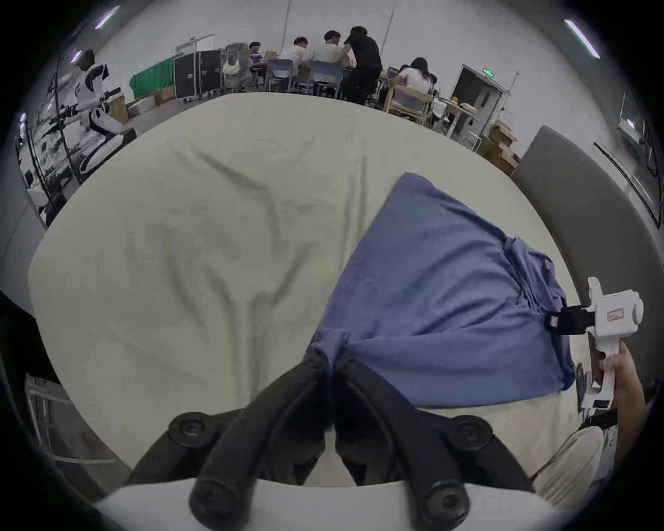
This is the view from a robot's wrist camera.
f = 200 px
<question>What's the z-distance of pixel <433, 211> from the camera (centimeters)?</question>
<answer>Roughly 32.5cm</answer>
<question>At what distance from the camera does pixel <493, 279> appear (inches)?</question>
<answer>Roughly 10.1in</answer>
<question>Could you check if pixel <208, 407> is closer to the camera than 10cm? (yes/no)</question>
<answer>No</answer>
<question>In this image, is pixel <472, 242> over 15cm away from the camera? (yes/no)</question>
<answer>Yes</answer>
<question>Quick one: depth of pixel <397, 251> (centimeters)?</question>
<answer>Roughly 25.9cm</answer>
